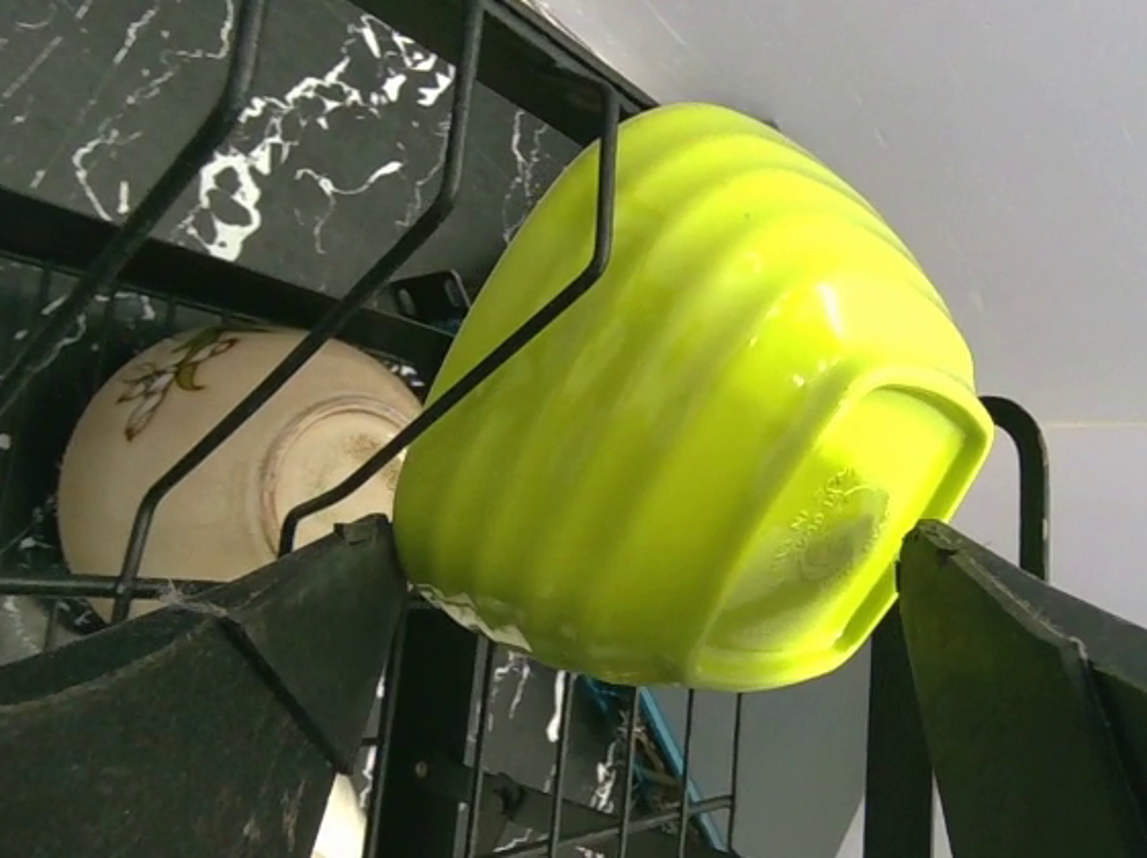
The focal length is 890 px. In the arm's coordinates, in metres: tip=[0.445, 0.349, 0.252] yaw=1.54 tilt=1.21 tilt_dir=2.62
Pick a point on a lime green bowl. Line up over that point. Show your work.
Lime green bowl: pixel (702, 401)
Going straight down, the gripper lands at: (643, 534)
Error right in the picture ≈ -0.024 m, after correcting for the viewing angle (in raw pixels, the point is right of the landing spot)
Error up in the picture ≈ 0.018 m
Picture right, in the arm's axes = (cos(yaw), sin(yaw)) = (cos(1.54), sin(1.54)) = (0.031, 1.000)
Picture up, in the arm's axes = (-sin(yaw), cos(yaw)) = (-1.000, 0.031)
Move = error right × picture right + error up × picture up = -0.024 × (0.031, 1.000) + 0.018 × (-1.000, 0.031) = (-0.019, -0.023) m
New position = tip + move = (0.445, 0.349) + (-0.019, -0.023) = (0.426, 0.326) m
Distance to move = √((-0.019)² + (-0.023)²) = 0.030 m
Lined up already (within 0.02 m)? 0.030 ≥ 0.02, so no
